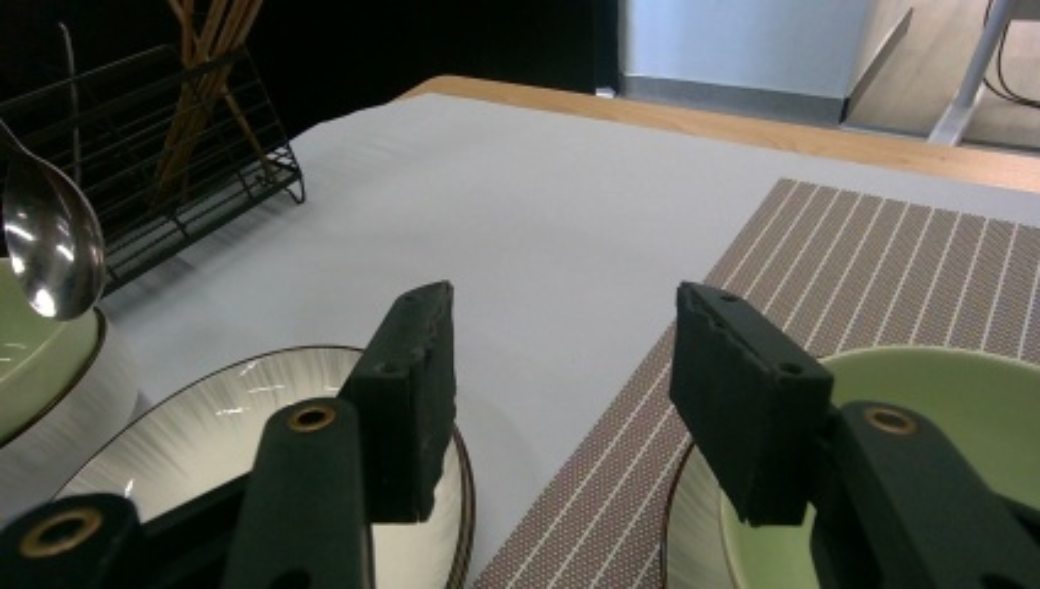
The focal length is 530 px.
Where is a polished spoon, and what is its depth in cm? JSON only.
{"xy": [50, 239], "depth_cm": 15.9}
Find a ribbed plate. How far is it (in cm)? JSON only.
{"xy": [209, 430], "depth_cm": 25.6}
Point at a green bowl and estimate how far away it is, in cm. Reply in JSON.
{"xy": [957, 406], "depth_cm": 16.5}
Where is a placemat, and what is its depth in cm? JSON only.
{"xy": [862, 261], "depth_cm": 29.5}
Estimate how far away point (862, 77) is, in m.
1.616
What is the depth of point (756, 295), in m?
0.290
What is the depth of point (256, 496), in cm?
5.4
